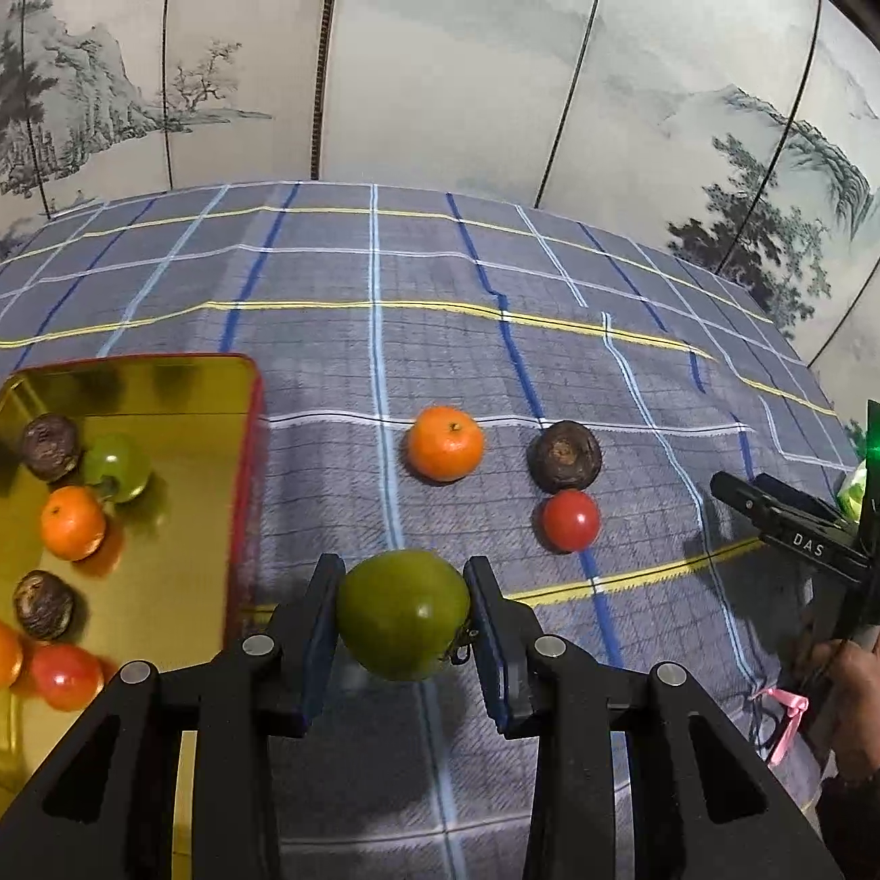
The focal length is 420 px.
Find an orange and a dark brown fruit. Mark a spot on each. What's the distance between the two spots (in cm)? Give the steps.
Orange: pixel (445, 443), depth ~ 20.2 cm
Dark brown fruit: pixel (564, 455), depth ~ 21.7 cm
Offset in the image plane ~ 6.9 cm
Depth offset = 21.7 - 20.2 = 1.5 cm
Distance = sqrt(offset in the image plane**2 + depth offset**2) = sqrt(6.9**2 + 1.5**2) = 7.1 cm
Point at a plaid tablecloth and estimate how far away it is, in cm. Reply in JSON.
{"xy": [636, 380], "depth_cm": 30.0}
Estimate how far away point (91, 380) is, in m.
0.187
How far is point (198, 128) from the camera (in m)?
0.685
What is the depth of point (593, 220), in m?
0.770
